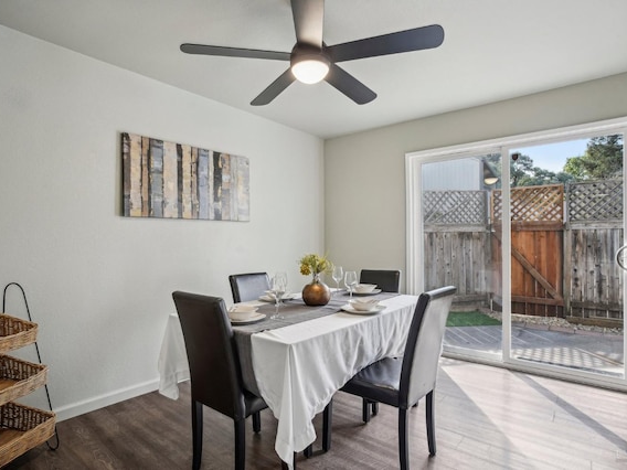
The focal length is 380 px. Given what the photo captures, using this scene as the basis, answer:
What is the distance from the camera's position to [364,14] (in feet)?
7.38

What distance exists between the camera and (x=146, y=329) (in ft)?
9.95

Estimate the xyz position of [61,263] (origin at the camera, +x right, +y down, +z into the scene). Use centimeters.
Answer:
(-173, 19, 255)

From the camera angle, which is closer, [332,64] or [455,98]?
[332,64]

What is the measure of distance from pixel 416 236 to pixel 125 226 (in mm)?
2936

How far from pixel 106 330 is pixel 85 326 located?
0.53 feet

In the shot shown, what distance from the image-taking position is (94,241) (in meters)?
2.73

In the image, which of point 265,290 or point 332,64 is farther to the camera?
point 265,290

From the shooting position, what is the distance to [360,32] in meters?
2.43

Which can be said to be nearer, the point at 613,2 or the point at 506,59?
the point at 613,2

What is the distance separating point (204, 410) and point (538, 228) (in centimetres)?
329

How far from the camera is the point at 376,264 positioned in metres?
4.48

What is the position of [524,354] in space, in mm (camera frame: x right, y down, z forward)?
(1974, 1120, 3621)

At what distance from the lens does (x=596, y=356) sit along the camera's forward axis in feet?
10.9

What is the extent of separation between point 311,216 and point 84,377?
2.95 metres

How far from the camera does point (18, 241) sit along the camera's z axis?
2358 mm

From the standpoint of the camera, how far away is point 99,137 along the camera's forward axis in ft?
9.06

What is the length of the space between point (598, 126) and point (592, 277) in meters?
1.27

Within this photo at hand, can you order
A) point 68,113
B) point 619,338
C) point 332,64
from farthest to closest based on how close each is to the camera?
point 619,338
point 68,113
point 332,64

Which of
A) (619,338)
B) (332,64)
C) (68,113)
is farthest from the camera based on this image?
(619,338)

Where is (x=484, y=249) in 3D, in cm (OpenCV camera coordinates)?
(172, 15, 391)

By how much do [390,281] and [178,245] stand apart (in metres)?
1.85

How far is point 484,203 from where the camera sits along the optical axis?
390cm
